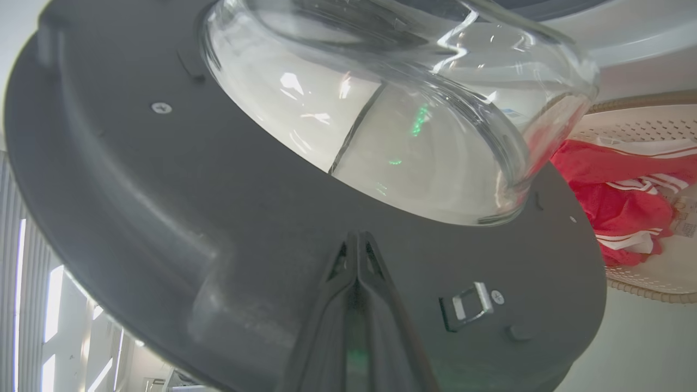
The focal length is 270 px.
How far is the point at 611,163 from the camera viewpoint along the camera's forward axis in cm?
34.0

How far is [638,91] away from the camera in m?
0.285
